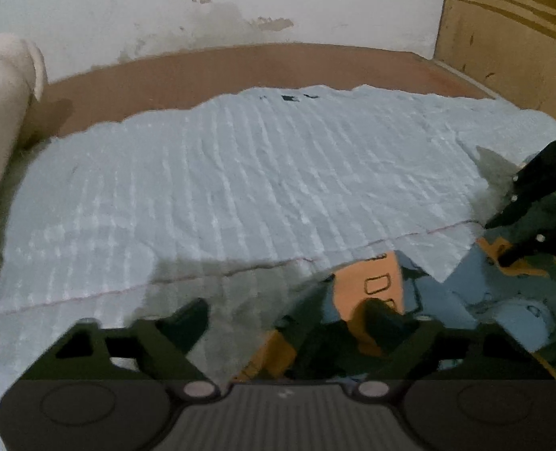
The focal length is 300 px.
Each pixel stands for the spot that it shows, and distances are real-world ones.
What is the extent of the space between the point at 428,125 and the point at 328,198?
23.8 centimetres

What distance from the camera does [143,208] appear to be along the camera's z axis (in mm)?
243

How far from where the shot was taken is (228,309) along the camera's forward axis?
182 mm

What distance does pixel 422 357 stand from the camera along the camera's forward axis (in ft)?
0.23

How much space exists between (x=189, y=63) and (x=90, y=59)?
49.9 centimetres

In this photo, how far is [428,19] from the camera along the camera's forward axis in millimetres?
1026

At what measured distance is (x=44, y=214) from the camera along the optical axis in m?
0.24

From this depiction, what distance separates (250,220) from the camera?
0.24 m

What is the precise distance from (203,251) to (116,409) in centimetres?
17.1

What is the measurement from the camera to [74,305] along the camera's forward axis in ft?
0.57

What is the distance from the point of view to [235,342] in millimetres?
166

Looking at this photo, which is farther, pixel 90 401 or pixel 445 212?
pixel 445 212

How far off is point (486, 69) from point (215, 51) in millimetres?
1088

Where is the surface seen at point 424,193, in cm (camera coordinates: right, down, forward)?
(14.4, -3.2, 26.8)

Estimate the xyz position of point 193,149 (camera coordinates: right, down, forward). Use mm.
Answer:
(-91, -82, 306)

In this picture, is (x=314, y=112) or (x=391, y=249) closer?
(x=391, y=249)

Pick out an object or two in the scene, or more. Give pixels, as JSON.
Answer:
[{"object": "cardboard sheet", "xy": [525, 21]}]

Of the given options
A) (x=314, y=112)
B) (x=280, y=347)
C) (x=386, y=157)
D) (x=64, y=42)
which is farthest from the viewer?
(x=64, y=42)
